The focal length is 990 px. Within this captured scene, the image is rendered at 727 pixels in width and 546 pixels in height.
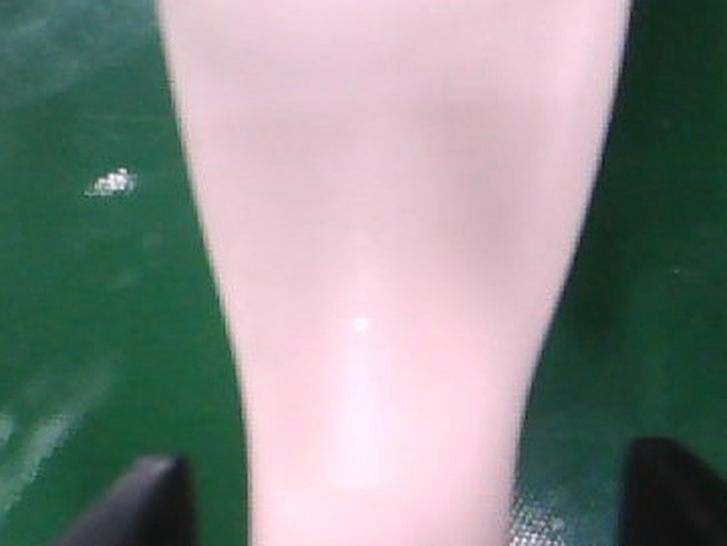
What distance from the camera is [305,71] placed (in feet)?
0.276

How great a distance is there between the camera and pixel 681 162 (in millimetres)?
138

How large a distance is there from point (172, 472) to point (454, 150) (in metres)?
0.049

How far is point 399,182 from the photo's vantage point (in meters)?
0.086

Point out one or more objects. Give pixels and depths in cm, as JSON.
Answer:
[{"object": "broom", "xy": [391, 222], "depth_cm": 8.7}]

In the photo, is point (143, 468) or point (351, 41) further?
point (143, 468)

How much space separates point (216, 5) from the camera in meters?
0.085

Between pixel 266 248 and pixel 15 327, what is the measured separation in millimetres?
82

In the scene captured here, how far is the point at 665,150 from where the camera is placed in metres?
0.138

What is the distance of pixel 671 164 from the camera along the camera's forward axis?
0.138 m

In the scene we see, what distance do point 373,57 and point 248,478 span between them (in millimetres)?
99

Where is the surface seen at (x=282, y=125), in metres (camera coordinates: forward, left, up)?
(0.086, 0.007, 0.013)

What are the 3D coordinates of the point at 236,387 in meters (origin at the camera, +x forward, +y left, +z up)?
(0.158, 0.020, -0.018)

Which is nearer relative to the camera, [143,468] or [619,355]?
[143,468]

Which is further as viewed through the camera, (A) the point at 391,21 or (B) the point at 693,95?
(B) the point at 693,95

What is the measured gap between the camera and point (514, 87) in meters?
0.084

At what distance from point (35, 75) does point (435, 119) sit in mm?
79

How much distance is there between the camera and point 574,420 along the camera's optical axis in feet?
0.498
